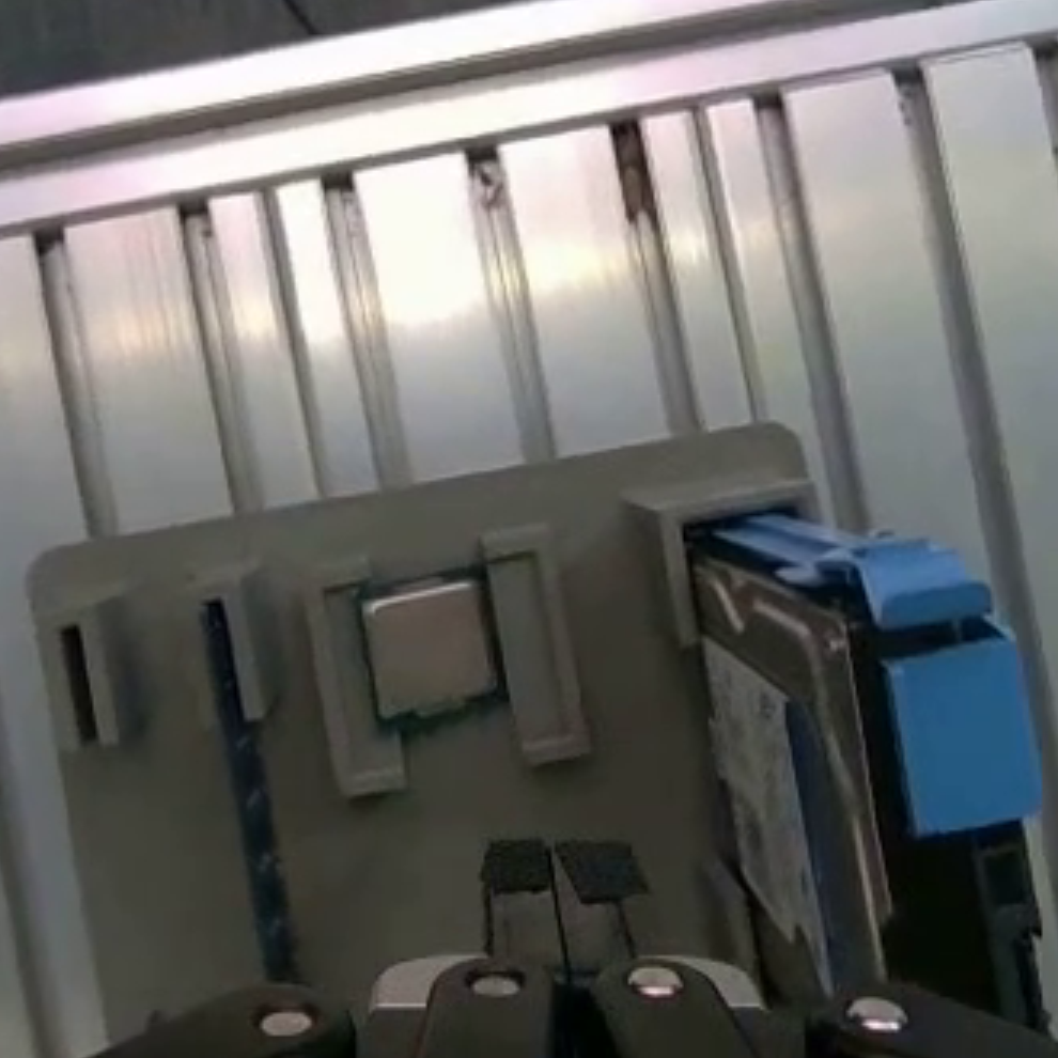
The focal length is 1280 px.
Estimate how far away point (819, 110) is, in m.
0.349
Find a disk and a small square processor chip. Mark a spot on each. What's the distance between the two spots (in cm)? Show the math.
Disk: pixel (815, 748), depth ≈ 21.4 cm
Small square processor chip: pixel (421, 646), depth ≈ 32.5 cm
Difference across the image ≈ 7.1 cm
Depth difference = 32.5 − 21.4 = 11.1 cm
Total distance = √(difference across the image² + depth difference²) = √(7.1² + 11.1²) = 13.2 cm
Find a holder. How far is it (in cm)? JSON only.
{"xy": [623, 732], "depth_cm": 33.3}
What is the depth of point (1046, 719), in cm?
34.5
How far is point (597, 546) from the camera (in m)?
0.334
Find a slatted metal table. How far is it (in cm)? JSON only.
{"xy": [1056, 238], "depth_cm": 34.9}
